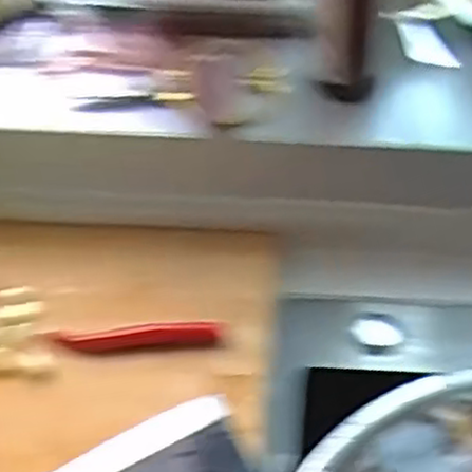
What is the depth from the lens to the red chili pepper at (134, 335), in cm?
59.3
